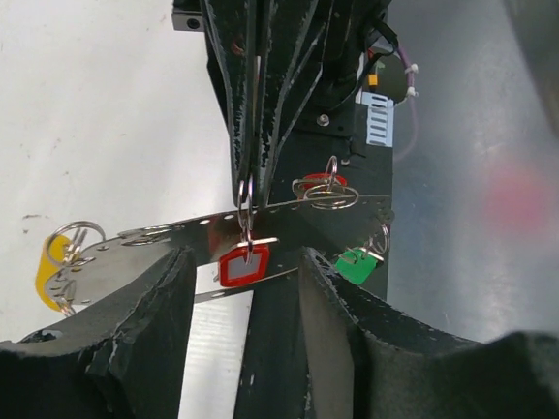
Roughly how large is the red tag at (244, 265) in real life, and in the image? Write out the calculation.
Actual span ≈ 2.0 cm
Edges: (219, 265), (266, 265)
Span in pixels = 266 − 219 = 47 px
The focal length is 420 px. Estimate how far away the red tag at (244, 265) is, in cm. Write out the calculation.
Depth = focal length × actual span ÷ span in pixels = 420 × 2.0 ÷ 47 = 17.9 cm
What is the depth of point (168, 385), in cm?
10.2
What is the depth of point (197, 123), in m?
0.47
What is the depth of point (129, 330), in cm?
7.7
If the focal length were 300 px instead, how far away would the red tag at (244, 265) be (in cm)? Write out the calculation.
Depth = focal length × actual span ÷ span in pixels = 300 × 2.0 ÷ 47 = 12.8 cm
